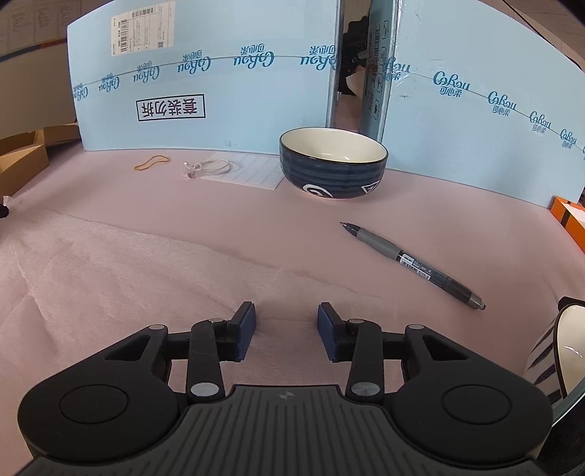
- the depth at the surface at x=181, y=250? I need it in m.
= 0.21
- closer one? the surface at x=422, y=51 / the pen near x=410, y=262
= pen near x=410, y=262
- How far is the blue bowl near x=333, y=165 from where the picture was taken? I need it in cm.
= 23
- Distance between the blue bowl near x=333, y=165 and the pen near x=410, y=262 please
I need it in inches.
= 4
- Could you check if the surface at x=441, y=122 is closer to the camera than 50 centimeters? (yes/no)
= Yes.
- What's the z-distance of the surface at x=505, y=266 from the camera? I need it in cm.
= 20
